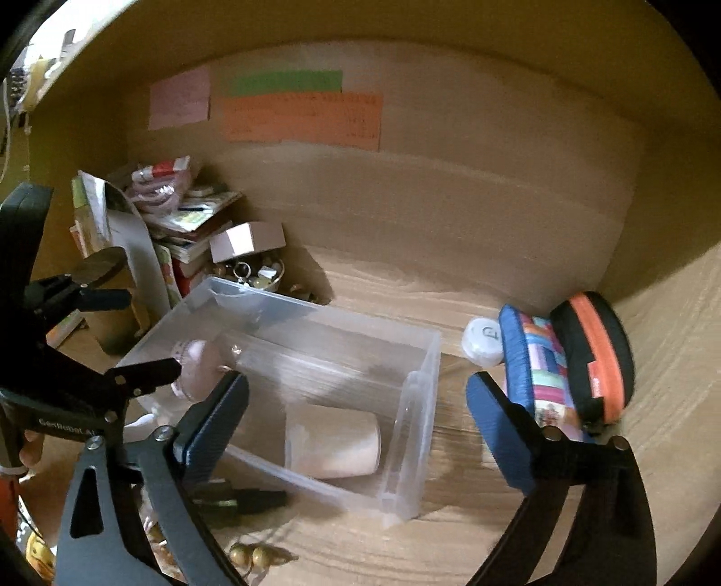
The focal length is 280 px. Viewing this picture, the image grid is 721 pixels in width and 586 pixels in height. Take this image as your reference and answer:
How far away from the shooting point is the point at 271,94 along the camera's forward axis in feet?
0.814

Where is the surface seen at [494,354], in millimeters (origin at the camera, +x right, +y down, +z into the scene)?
(165, 64, 297)

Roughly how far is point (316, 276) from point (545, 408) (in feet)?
1.029

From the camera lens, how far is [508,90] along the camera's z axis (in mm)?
186

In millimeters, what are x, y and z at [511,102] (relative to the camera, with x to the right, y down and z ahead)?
(155, -197, 191)

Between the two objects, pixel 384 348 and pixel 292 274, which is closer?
pixel 384 348

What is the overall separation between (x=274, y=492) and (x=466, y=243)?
0.310 m

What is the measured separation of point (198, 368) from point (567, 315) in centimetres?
36.4

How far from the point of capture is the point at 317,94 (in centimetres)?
24.1

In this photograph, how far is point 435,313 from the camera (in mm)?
355

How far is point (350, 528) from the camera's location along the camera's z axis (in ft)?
0.532

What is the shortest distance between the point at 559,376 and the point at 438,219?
0.694ft

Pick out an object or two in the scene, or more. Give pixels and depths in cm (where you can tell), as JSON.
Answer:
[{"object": "blue patchwork pouch", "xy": [536, 365], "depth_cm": 22.4}, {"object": "pink case", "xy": [194, 365], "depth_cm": 20.2}, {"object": "tape roll", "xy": [334, 446], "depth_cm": 16.7}, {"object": "white round tub", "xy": [485, 340], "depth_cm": 30.7}, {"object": "black-and-orange zip case", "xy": [595, 352]}]

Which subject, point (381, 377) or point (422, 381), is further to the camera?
point (381, 377)

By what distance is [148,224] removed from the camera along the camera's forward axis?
26.0 centimetres

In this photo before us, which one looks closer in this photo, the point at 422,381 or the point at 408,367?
the point at 422,381

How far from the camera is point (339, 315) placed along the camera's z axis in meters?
0.255

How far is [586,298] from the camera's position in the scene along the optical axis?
223 millimetres
